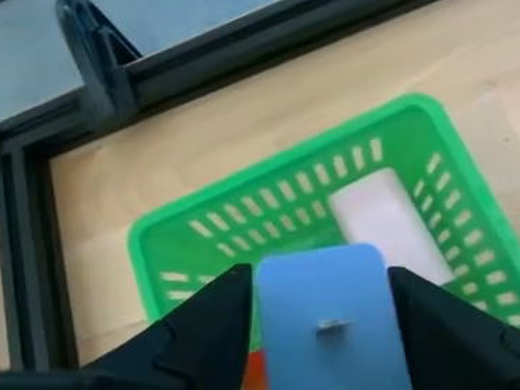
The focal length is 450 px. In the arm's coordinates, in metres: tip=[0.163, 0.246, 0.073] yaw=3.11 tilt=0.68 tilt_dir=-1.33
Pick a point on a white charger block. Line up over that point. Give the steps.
White charger block: pixel (375, 213)
Going straight down, the gripper lands at: (342, 310)
Error right in the picture ≈ 0.015 m
Error up in the picture ≈ 0.027 m
Picture right, in the arm's axes = (cos(yaw), sin(yaw)) = (cos(3.11), sin(3.11)) = (-1.000, 0.032)
Picture up, in the arm's axes = (-sin(yaw), cos(yaw)) = (-0.032, -1.000)
Move = error right · picture right + error up · picture up = 0.015 · (-1.000, 0.032) + 0.027 · (-0.032, -1.000) = (-0.016, -0.027) m
Goal = tip + move = (0.163, 0.246) + (-0.016, -0.027) = (0.147, 0.219) m
Distance to move = √((-0.016)² + (-0.027)²) = 0.031 m
Lined up already (within 0.02 m)? 0.031 ≥ 0.02, so no
